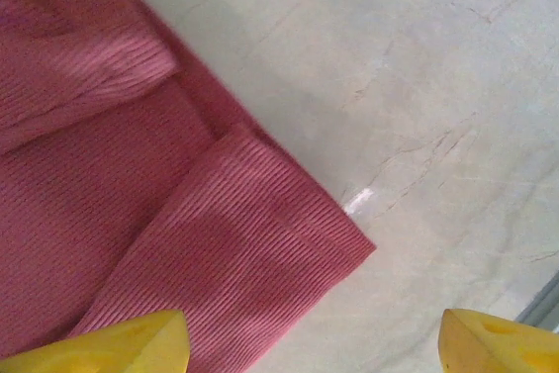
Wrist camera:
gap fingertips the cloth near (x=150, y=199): 7.6 cm
